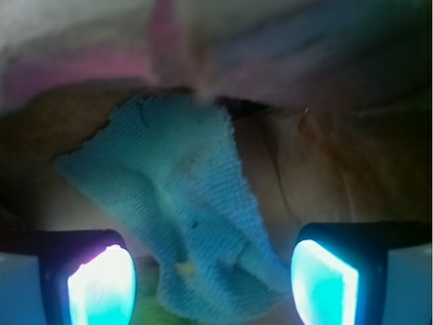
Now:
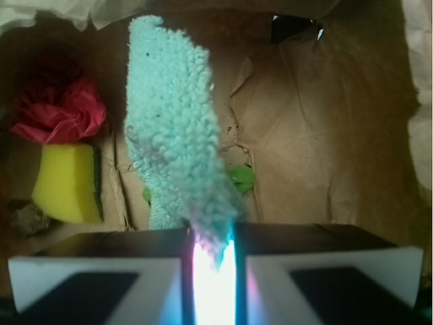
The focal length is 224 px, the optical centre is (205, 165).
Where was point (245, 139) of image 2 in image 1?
hidden
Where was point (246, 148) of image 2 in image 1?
hidden
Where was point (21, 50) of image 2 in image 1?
out of view
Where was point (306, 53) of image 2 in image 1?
[287, 132]
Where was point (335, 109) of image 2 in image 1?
[330, 207]
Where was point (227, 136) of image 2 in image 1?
hidden
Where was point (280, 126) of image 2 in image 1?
hidden
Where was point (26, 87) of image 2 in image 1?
out of view
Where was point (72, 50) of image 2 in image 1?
out of view
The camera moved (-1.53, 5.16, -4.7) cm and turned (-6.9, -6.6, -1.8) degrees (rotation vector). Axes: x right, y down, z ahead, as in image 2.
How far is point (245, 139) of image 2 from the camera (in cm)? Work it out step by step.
Same point in image 1: hidden, so can't triangulate
Depth by eye ≈ 16.9 cm
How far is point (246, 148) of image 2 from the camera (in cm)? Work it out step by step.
Same point in image 1: hidden, so can't triangulate
Depth by eye ≈ 16.9 cm
